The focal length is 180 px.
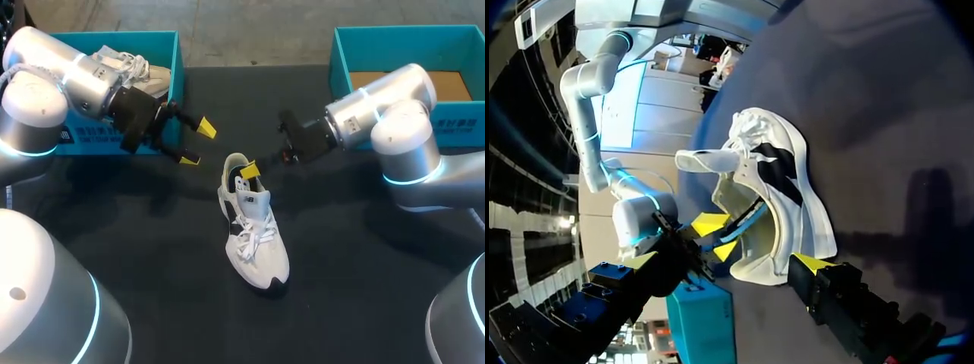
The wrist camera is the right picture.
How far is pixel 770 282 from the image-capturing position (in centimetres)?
16.8

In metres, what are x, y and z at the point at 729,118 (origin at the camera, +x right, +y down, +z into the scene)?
(-0.004, -0.180, 0.486)

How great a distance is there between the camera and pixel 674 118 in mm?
2420

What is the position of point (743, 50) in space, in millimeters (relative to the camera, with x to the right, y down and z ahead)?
(180, -1801, 2009)

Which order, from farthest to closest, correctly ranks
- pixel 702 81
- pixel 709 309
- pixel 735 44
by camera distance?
pixel 702 81 > pixel 735 44 > pixel 709 309

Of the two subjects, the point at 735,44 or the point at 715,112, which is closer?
the point at 715,112

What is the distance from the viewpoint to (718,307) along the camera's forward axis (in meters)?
0.380

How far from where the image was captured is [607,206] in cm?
184.4

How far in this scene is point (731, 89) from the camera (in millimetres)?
487

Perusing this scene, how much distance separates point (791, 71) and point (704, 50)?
2.496m

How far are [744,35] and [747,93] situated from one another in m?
0.507

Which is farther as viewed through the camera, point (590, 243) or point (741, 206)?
point (590, 243)

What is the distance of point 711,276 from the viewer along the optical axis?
24.7 cm

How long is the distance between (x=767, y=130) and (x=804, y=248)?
16.1cm

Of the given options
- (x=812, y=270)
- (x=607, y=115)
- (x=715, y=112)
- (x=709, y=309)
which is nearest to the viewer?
(x=812, y=270)

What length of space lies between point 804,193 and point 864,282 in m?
0.134

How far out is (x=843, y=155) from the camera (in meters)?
0.190

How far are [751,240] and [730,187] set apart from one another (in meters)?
0.073

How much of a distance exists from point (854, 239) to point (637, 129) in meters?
2.476

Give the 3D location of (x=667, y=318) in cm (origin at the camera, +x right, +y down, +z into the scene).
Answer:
(-96.0, 206.5, 204.7)

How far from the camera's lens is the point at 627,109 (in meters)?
1.653

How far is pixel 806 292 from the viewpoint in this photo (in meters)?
0.078

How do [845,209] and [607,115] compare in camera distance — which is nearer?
[845,209]
